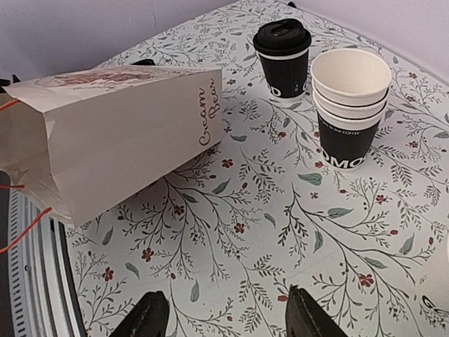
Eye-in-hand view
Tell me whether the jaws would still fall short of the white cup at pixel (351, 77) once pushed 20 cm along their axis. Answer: Yes
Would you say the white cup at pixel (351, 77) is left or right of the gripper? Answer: Right
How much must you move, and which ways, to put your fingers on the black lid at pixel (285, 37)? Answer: Right 9.2 cm, up 8.5 cm, forward 34.9 cm
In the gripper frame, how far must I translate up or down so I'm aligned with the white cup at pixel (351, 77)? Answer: Up 4.6 cm
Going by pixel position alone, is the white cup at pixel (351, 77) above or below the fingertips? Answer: Above
